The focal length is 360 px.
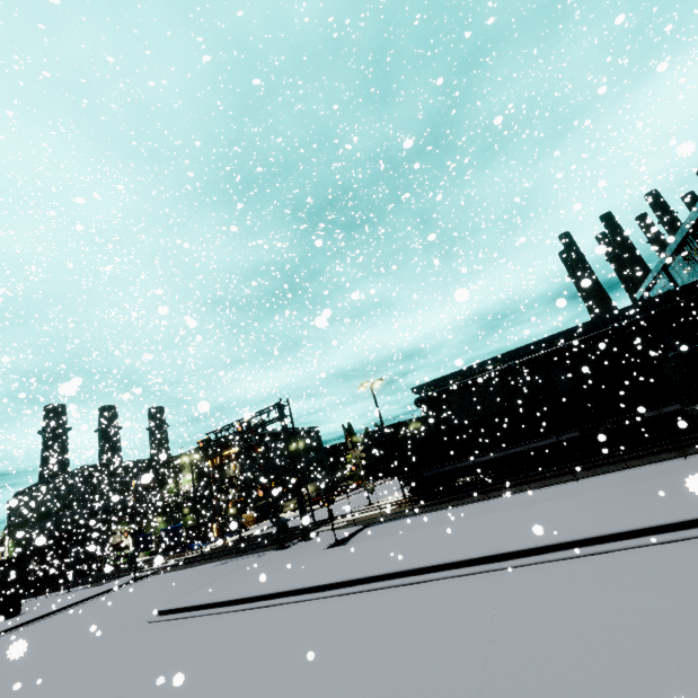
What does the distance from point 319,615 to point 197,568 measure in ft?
68.7

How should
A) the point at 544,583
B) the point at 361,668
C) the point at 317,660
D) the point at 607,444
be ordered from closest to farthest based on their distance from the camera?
1. the point at 361,668
2. the point at 317,660
3. the point at 544,583
4. the point at 607,444

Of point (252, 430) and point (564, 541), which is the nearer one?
point (564, 541)

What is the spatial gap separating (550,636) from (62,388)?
314 inches

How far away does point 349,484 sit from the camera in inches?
2927

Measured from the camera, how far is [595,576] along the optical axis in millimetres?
7360

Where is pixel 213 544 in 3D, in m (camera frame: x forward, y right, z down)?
(40.32, -15.12, 21.80)

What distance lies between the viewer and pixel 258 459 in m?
23.7

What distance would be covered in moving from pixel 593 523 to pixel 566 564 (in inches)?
82.5

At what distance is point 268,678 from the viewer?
7089 millimetres

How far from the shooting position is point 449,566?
10.0 m

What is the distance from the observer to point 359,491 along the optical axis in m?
63.0

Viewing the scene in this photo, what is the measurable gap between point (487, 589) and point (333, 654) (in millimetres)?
3646

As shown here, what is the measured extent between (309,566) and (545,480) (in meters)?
12.3

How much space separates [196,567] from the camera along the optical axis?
87.6 feet

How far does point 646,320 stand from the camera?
1335 inches

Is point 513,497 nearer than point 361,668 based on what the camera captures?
No

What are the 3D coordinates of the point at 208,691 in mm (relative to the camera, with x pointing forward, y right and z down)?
(7271, -2825, 6863)

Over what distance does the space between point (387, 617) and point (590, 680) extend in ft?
15.4

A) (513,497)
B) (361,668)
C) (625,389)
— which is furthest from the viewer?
(625,389)

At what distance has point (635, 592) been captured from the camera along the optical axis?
6363 millimetres

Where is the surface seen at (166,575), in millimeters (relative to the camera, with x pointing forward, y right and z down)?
(27293, -13803, 17134)

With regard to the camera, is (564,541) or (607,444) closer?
(564,541)
